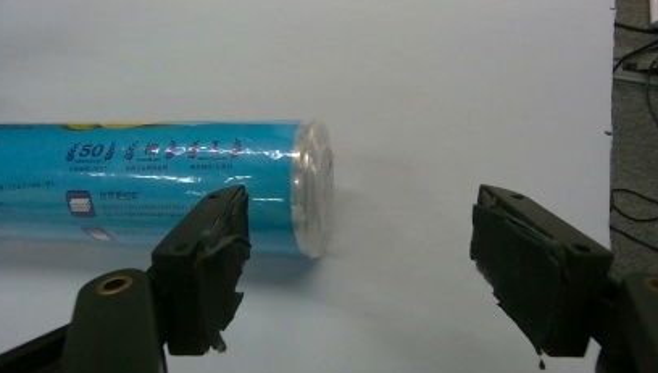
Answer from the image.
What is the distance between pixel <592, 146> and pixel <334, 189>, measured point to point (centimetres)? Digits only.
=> 14.7
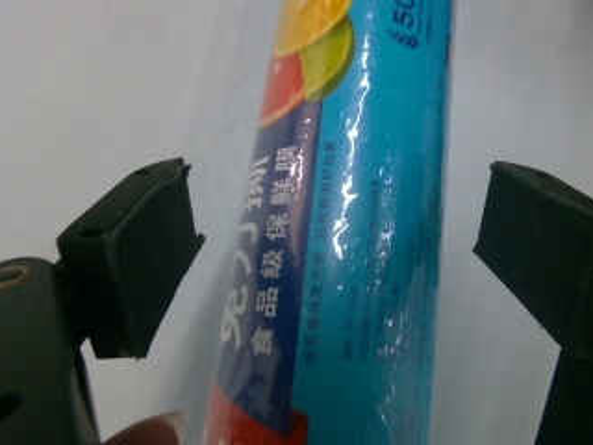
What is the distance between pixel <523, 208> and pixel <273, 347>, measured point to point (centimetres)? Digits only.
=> 6.4
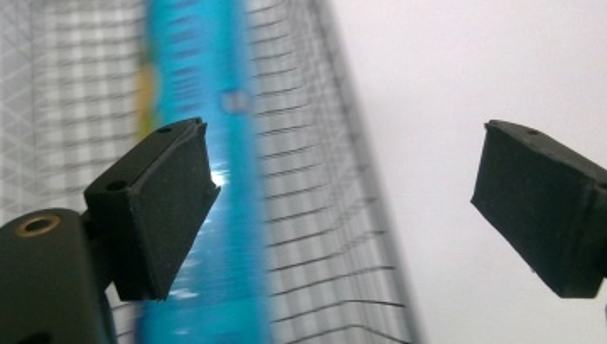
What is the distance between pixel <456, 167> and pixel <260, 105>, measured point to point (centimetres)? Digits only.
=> 12.6
